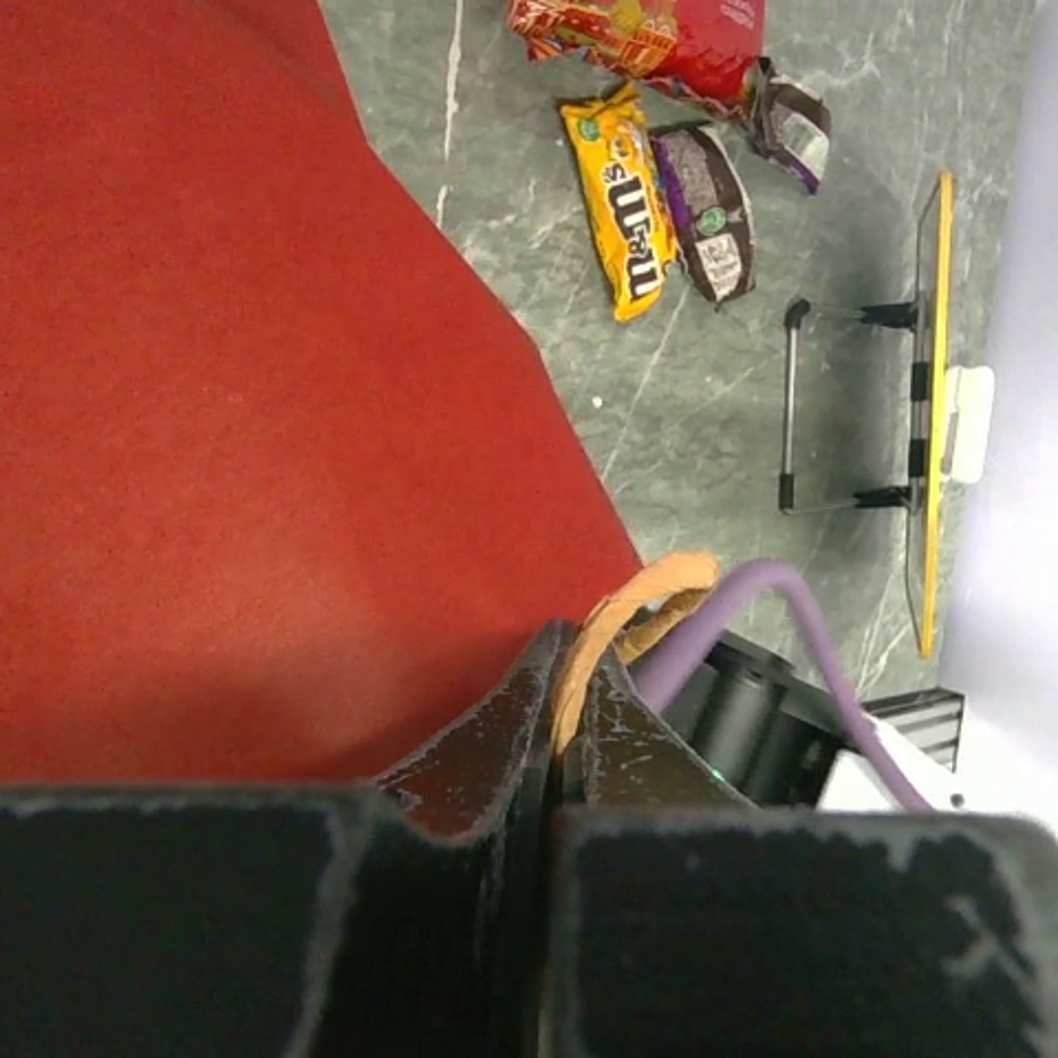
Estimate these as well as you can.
1. Need the yellow packet at [631, 230]'s length. No need to be exact.
Around 0.11m.
2. what is distance of the yellow packet at [631, 230] to the camera
No need to be exact.
Around 0.48m.
